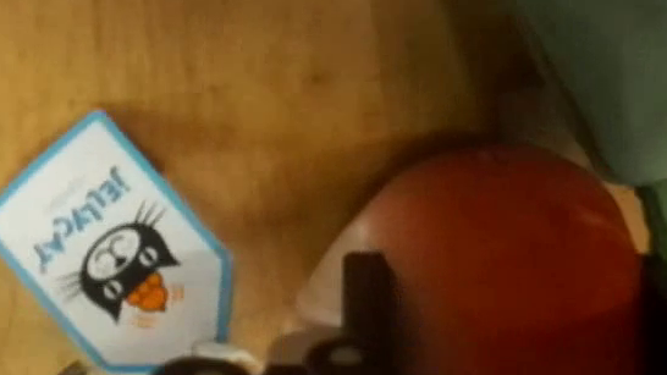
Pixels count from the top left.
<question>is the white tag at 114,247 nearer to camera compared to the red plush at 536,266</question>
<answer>No.</answer>
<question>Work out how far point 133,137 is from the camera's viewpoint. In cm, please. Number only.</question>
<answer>17.6</answer>
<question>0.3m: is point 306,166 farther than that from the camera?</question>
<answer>No.</answer>
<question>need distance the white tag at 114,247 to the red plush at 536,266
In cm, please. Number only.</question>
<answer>8.5</answer>
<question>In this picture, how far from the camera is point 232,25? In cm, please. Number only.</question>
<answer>17.3</answer>
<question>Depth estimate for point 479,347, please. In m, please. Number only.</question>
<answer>0.143</answer>
